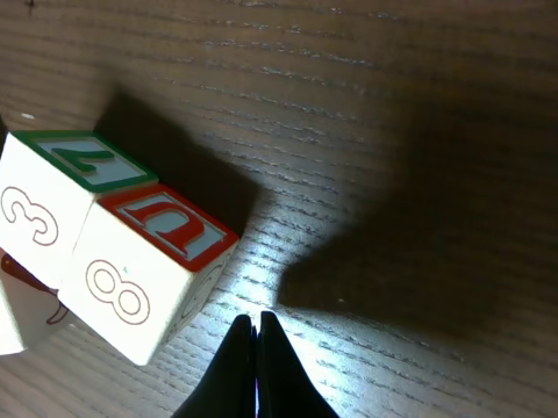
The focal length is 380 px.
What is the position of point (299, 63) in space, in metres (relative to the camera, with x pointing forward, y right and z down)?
(0.093, 0.005, -0.036)

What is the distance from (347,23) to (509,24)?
33mm

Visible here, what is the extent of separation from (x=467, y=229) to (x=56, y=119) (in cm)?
12.4

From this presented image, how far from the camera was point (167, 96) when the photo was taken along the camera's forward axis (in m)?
0.105

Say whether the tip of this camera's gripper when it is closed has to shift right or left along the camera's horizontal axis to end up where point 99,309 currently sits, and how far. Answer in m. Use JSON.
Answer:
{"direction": "left", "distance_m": 0.035}

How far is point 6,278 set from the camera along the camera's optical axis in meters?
0.099

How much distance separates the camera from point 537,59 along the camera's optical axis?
0.080 metres

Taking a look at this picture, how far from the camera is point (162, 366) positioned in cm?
12.4

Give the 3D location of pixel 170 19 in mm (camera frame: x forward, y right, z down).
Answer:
(100, -30, -52)

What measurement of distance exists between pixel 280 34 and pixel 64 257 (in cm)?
7.6

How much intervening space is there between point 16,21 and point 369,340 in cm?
14.6

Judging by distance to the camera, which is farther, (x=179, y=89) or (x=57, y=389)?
(x=57, y=389)

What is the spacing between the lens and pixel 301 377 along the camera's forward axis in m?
0.064

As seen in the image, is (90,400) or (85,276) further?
(90,400)

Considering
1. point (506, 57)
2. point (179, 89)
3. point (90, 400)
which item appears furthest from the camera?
point (90, 400)

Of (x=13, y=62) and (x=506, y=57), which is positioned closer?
(x=506, y=57)

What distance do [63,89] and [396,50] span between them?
99 millimetres

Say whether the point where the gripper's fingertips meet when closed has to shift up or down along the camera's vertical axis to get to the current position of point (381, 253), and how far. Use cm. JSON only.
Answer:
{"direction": "up", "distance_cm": 2.3}

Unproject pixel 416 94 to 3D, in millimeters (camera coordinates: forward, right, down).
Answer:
(87, 31, -26)

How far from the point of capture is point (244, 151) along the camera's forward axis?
101 mm

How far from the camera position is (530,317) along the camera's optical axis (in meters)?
0.090

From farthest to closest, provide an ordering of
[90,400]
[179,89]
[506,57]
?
[90,400]
[179,89]
[506,57]

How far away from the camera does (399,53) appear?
8.7 cm

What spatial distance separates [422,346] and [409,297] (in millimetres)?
13

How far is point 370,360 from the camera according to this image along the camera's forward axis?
0.336 ft

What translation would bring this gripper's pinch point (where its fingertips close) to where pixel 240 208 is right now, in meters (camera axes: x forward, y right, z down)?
(0.010, -0.003, -0.035)

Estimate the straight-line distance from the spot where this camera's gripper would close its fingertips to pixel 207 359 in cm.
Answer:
3.0
